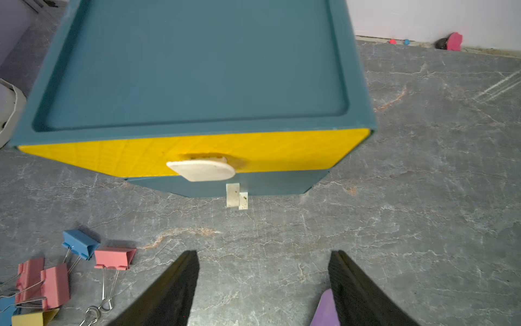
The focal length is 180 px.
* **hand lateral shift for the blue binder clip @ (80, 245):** left 27.5 centimetres
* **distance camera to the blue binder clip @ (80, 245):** 27.5 centimetres
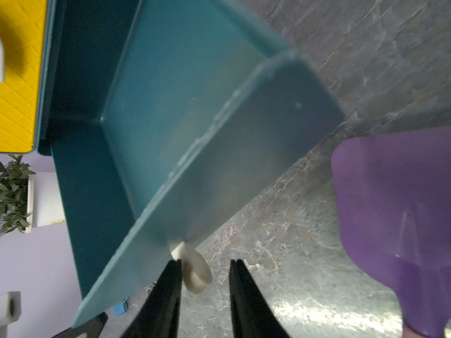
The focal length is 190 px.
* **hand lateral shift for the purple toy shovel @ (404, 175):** right 10.8 centimetres
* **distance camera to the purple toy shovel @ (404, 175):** 10.3 centimetres
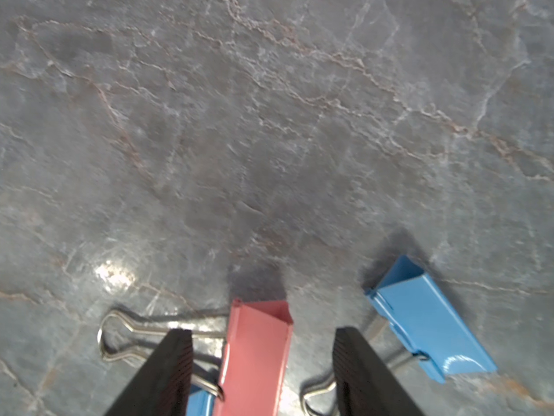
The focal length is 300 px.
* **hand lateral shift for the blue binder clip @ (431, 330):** right 7.4 centimetres
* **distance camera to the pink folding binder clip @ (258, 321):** 11.9 centimetres
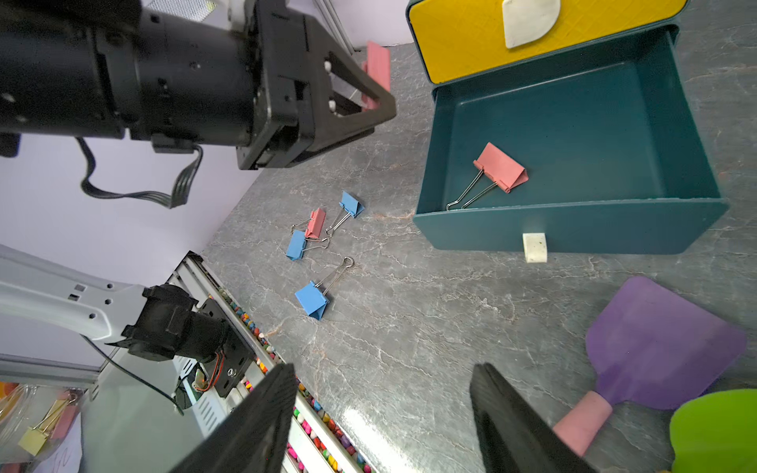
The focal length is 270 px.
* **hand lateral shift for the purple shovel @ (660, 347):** right 22.2 centimetres
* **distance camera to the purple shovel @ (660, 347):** 21.1 centimetres
